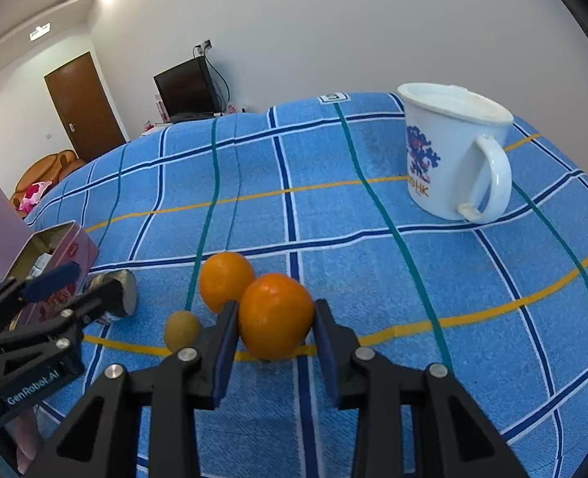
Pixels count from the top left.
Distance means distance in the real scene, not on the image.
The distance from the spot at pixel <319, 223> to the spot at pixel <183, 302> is 12.1 cm.
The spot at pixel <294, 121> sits 26.1 cm from the camera.
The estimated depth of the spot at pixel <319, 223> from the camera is 20.1 cm.
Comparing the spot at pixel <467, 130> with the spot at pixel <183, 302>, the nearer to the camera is the spot at pixel <467, 130>.
